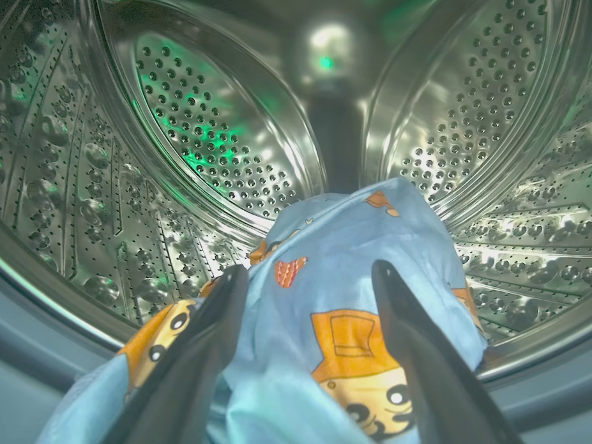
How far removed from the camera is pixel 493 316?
0.268 meters

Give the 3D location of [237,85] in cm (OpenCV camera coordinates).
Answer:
(-6.6, -15.3, 34.8)

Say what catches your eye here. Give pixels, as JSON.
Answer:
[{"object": "light-blue cartoon-print clothes", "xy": [350, 246]}]

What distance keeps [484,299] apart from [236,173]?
1.053ft

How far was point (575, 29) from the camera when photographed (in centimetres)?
26.3

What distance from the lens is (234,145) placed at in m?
0.393

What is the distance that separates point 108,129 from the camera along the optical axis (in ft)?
1.147

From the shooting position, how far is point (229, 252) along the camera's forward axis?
1.371ft

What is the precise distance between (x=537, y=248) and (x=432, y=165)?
149 mm

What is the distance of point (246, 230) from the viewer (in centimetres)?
45.0

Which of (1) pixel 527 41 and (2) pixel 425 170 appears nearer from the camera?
(1) pixel 527 41

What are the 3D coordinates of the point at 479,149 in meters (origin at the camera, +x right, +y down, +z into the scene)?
(0.216, -0.085, 0.350)

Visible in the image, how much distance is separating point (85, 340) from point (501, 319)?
30.1cm

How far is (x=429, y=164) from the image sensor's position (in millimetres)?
373

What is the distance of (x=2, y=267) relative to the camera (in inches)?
5.44

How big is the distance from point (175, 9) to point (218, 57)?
56 millimetres

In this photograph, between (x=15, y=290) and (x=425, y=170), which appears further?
(x=425, y=170)

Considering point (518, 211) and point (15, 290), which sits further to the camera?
point (518, 211)
